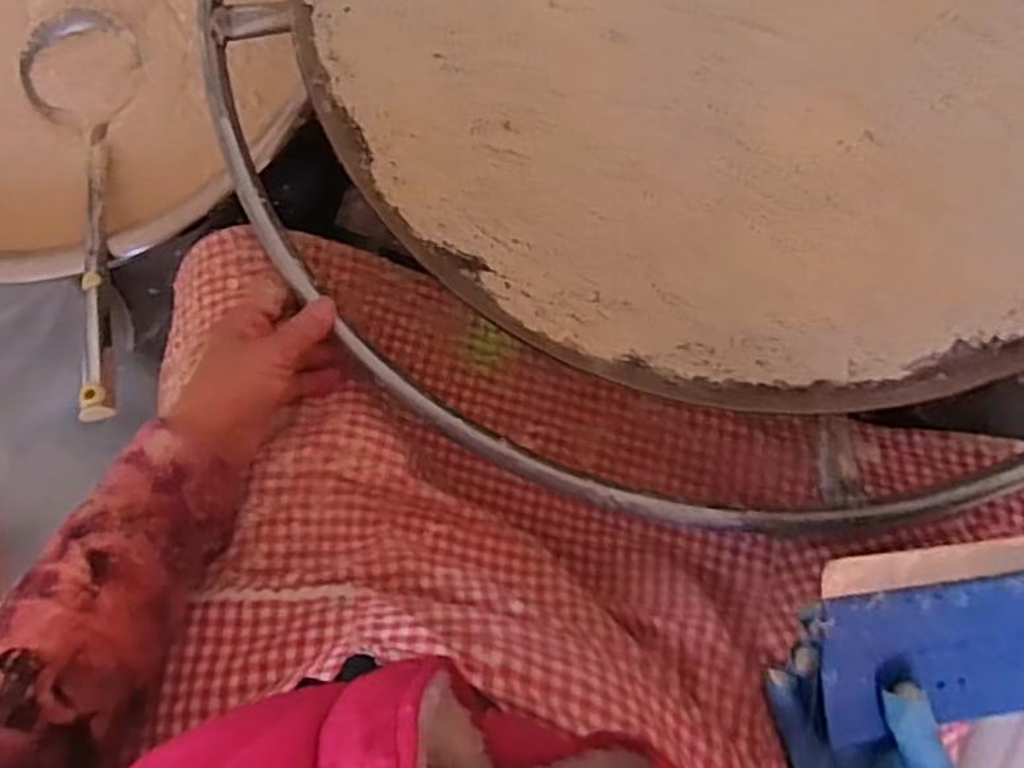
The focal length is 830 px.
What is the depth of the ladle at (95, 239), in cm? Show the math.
Edge pixels: (113, 15), (84, 423)
Real span ≈ 33.9 cm
Apparent span = sqrt((113 - 84)^2 + (423 - 15)^2) = 409 px
Depth = focal length * real span / apparent span = 830 * 33.9 / 409 = 68.8 cm
